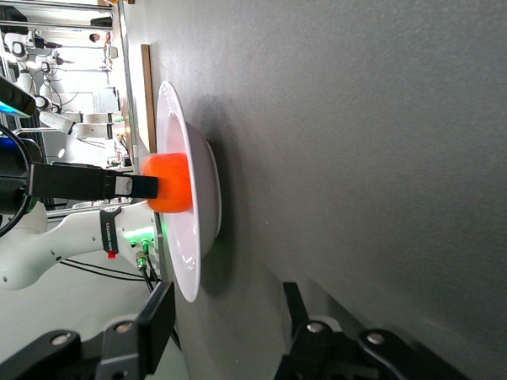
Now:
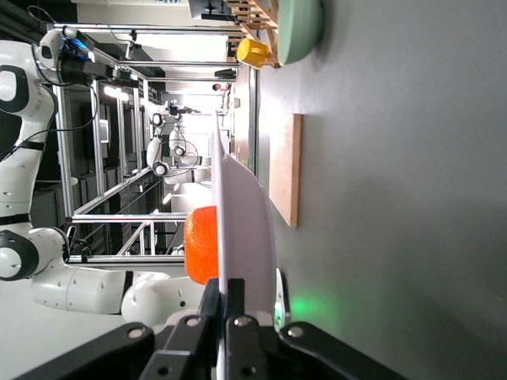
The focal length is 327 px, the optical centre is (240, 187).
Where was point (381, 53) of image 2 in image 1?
out of view
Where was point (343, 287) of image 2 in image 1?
hidden
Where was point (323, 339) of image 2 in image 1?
on the gripper
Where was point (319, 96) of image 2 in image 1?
[154, 22]
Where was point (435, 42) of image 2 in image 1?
out of view
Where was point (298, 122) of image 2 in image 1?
[146, 52]
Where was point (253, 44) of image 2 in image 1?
out of view
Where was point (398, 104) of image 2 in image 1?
[183, 12]
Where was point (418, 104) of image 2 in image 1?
[189, 9]
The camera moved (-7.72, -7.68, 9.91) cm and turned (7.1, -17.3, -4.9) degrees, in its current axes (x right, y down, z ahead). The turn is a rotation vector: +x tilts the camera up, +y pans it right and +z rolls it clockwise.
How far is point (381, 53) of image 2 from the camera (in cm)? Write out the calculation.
In image 1: out of view, so can't triangulate
Estimated depth ≈ 32.5 cm
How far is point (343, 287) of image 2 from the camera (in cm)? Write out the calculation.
In image 1: hidden, so can't triangulate
Estimated depth ≈ 42.6 cm
